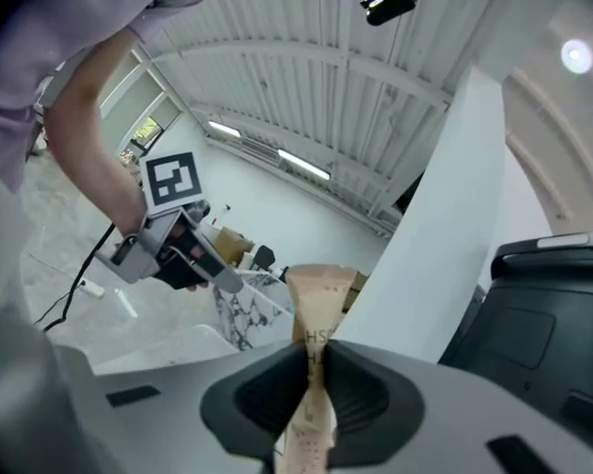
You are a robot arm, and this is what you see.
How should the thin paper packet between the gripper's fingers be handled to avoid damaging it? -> Grip it gently, without crushing or tearing it
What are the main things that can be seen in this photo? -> A brown paper packet held in black gripper fingers, a person's arm with a second gripper bearing a black-and-white marker, cardboard boxes, white walls and ceiling lights.
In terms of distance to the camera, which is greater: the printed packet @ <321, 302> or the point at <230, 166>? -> the point at <230, 166>
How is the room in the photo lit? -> Brightly, by overhead lights
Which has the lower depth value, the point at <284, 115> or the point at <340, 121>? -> the point at <340, 121>
